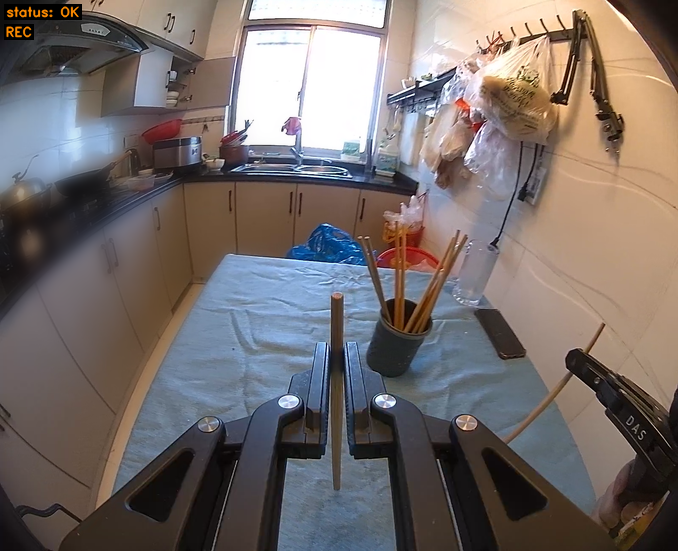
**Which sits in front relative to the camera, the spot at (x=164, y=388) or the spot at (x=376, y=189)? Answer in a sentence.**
The closer one is the spot at (x=164, y=388).

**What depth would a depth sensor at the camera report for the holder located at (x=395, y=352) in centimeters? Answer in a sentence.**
The depth is 35.8 centimetres.

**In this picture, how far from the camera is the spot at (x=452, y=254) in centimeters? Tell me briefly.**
Around 35.1 centimetres.

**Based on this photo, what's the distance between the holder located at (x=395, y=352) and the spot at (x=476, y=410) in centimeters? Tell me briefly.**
17.3 centimetres or so.

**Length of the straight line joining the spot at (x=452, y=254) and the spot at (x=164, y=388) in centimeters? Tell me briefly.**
Looks like 46.3 centimetres.

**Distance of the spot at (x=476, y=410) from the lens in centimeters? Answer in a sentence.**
The spot at (x=476, y=410) sits about 33.5 centimetres away.

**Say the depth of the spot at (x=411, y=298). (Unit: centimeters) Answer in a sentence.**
Its depth is about 58.9 centimetres.

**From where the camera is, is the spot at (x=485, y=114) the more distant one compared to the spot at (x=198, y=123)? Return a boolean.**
False

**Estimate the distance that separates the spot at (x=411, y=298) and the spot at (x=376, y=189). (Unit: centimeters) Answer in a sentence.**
The distance is about 104.4 centimetres.

